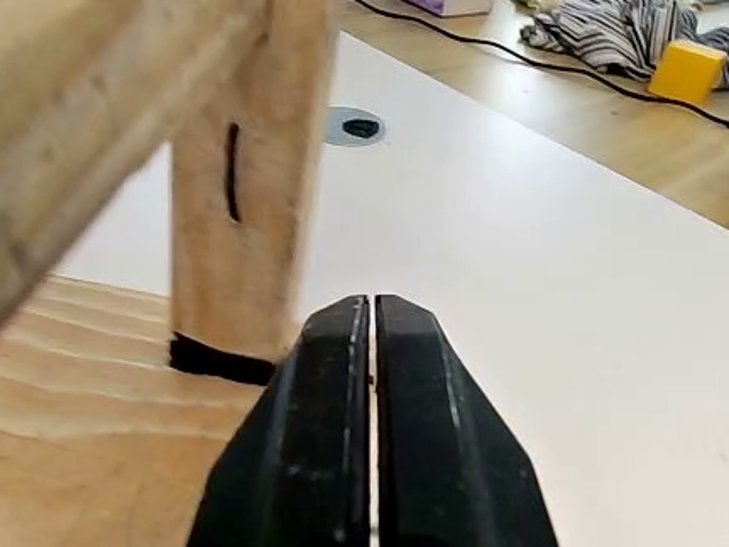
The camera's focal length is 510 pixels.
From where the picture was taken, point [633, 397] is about 8 inches away.
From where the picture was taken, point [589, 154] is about 17 inches away.
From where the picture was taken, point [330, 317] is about 3 inches away.
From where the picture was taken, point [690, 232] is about 13 inches away.
